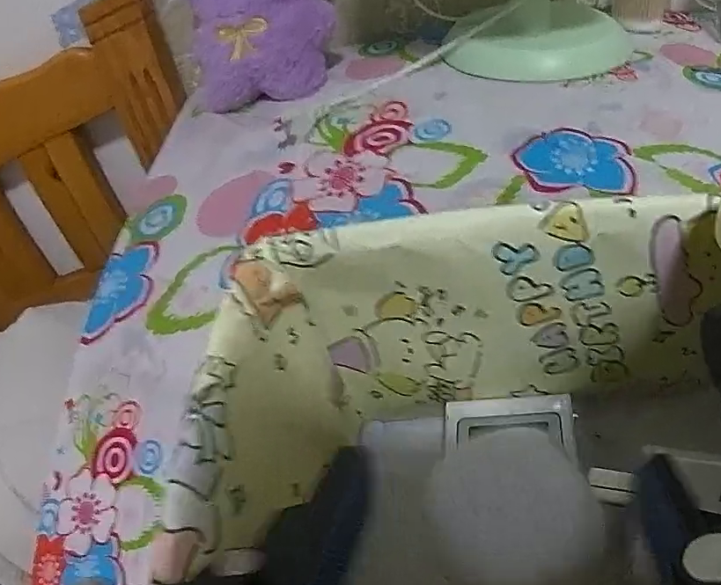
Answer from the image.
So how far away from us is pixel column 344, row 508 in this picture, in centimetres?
9.2 centimetres
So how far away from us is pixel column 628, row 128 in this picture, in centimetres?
32.2 centimetres
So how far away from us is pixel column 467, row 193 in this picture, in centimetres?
30.5 centimetres
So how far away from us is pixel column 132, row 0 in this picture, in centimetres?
44.2 centimetres
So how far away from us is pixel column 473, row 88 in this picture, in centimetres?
40.4 centimetres
